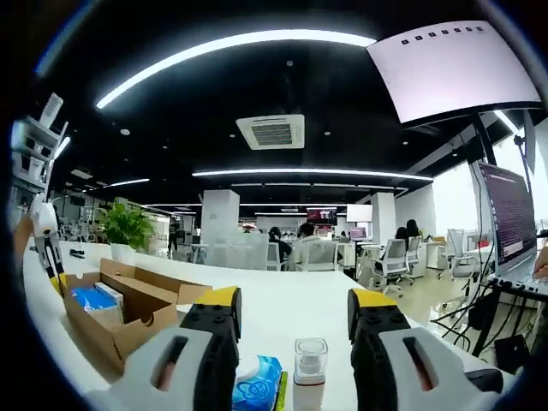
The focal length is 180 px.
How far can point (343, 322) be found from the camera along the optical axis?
1.215ft

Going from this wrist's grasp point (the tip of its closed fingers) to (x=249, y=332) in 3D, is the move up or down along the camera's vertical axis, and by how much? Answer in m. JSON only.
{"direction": "down", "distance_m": 0.218}

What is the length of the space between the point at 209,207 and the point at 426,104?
549.9 cm

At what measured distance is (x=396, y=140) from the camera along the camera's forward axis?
2764 millimetres

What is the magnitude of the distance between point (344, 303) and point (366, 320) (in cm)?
52.0

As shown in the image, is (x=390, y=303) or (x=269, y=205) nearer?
(x=390, y=303)

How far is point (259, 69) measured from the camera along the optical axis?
158.6 cm

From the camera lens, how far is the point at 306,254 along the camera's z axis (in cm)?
243.2

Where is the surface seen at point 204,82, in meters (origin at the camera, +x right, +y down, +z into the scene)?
(-1.040, -1.559, 1.650)

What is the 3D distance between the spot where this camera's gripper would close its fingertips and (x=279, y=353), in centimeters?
24.3

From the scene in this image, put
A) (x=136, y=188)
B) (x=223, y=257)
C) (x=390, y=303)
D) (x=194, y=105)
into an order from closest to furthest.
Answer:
(x=390, y=303), (x=223, y=257), (x=194, y=105), (x=136, y=188)

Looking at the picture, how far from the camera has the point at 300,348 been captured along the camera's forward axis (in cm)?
11.6

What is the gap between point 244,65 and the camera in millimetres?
1507

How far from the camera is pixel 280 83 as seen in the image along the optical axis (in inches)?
71.01

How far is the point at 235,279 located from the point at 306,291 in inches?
14.16

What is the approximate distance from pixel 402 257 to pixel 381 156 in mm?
2147

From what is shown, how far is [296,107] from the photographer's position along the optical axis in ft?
7.303

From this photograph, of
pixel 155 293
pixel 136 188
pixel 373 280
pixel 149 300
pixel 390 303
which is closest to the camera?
pixel 390 303

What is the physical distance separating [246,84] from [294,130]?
3.222 feet

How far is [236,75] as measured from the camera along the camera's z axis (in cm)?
163.4

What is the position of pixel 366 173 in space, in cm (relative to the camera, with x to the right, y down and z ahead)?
(192.0, -86.0, 407.2)

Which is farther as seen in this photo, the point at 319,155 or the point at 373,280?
the point at 319,155

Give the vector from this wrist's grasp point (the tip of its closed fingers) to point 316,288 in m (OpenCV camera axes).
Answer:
(0.104, 0.275, 0.557)

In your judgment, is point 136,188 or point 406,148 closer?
point 406,148

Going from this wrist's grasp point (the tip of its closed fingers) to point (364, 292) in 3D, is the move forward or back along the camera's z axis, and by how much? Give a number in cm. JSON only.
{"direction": "back", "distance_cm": 3.4}

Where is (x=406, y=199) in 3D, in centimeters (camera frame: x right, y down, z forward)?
(381.0, -30.7, 494.7)

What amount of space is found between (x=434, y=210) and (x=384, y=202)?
1602mm
